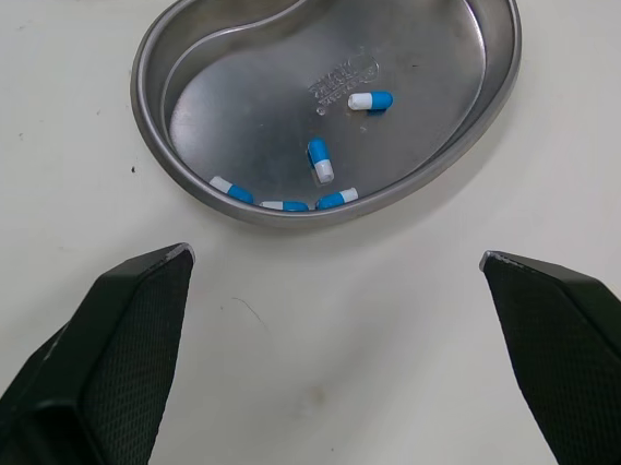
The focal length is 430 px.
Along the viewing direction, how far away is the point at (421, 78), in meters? 0.198 meters
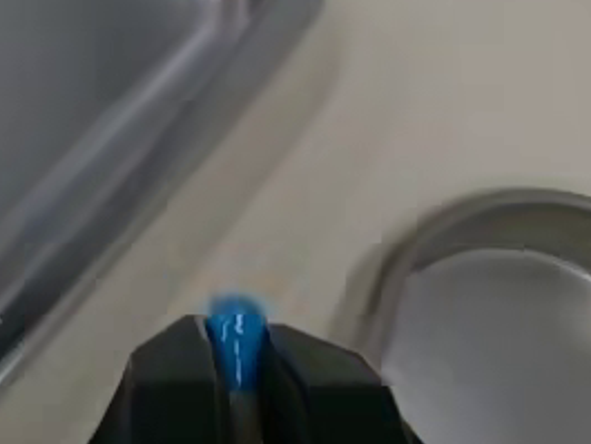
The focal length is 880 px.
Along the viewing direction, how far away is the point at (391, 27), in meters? 0.255 meters
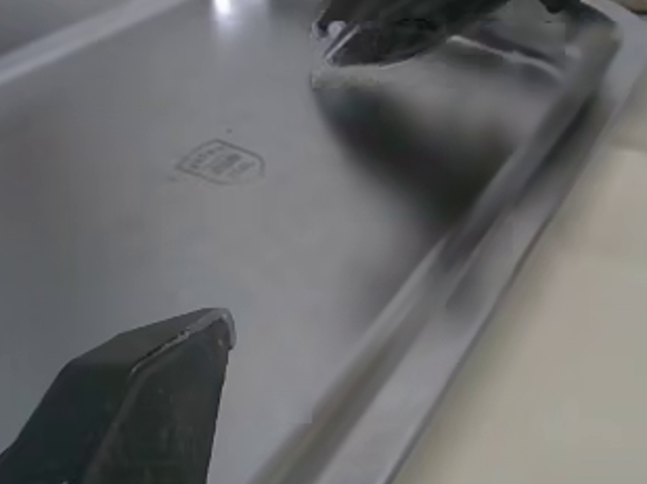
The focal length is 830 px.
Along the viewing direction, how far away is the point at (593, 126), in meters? 0.229 meters
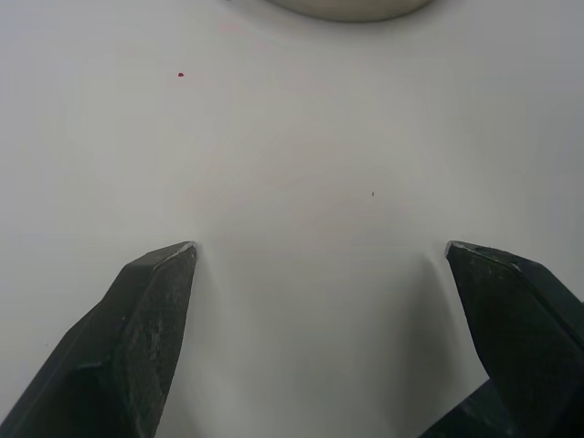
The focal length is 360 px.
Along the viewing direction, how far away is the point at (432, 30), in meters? 0.139 meters
